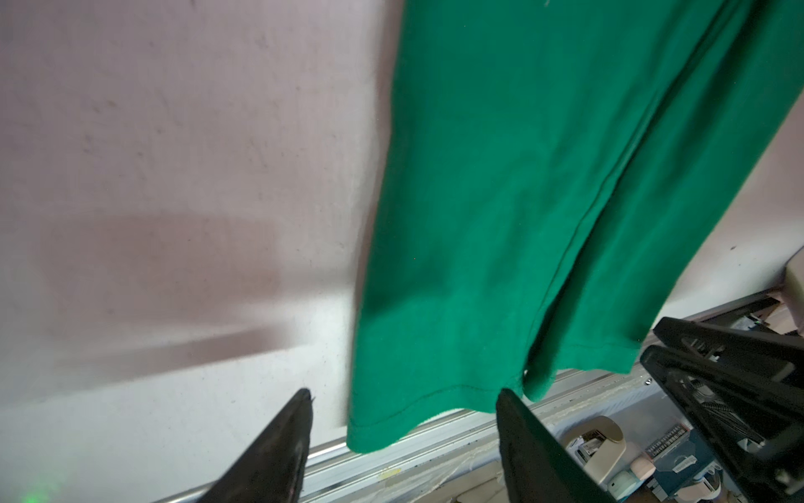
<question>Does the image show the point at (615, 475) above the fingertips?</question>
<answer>no</answer>
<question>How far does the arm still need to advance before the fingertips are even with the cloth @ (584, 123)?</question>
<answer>4.3 cm</answer>
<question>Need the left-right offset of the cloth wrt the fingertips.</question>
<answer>right 6.4 cm</answer>
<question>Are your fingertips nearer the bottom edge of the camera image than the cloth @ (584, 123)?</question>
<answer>yes</answer>
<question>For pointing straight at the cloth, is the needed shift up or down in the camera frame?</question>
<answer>up</answer>
